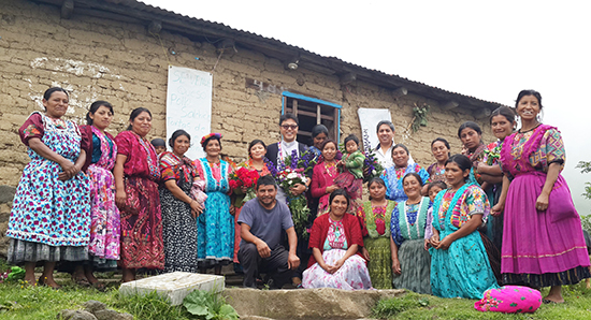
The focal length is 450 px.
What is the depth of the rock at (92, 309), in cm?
280.7
